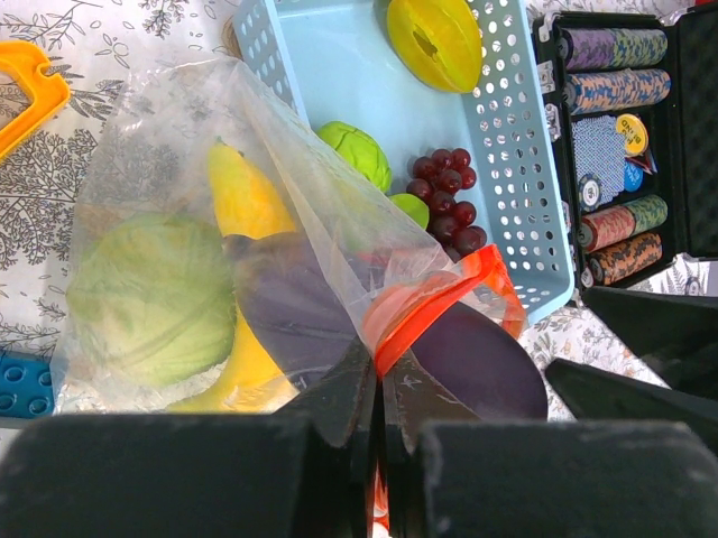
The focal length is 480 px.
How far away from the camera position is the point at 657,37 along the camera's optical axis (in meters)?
0.518

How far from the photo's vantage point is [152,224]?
0.970 feet

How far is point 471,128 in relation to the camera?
442mm

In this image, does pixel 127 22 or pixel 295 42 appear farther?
pixel 295 42

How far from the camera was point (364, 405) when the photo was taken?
3.40 inches

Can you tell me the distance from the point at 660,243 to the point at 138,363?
574mm

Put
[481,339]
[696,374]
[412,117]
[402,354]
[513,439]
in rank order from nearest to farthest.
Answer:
[513,439] → [402,354] → [481,339] → [696,374] → [412,117]

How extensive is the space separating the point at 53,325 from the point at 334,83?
257 mm

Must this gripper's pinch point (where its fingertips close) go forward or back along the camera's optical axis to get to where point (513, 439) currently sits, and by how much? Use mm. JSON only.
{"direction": "back", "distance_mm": 116}

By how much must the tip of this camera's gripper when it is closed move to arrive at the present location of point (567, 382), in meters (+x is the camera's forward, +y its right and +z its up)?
(0.071, 0.091, -0.033)

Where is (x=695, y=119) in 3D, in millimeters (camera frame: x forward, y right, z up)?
(556, 406, 181)

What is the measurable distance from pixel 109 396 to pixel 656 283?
0.653 m

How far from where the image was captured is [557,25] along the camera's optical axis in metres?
0.449

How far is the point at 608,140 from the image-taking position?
516mm

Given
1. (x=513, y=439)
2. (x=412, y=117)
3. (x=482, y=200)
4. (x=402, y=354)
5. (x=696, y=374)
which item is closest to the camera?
(x=513, y=439)

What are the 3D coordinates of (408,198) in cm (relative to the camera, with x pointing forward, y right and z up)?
(36.9, 3.9, 5.4)

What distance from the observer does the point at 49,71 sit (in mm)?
291

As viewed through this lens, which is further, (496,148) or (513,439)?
(496,148)

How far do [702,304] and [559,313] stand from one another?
0.949 ft

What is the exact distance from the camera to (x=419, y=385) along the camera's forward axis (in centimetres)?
9.6

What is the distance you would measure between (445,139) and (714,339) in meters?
0.269

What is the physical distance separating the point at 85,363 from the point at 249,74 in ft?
0.679

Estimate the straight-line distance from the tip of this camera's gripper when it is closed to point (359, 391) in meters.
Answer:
0.057

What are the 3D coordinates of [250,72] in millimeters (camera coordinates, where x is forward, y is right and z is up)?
(321, -70, 129)

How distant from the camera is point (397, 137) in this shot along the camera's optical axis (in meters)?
0.412

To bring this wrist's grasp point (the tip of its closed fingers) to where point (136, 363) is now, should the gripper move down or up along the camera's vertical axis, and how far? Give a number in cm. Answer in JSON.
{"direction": "down", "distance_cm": 3.5}

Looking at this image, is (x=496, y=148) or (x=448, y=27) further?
(x=496, y=148)
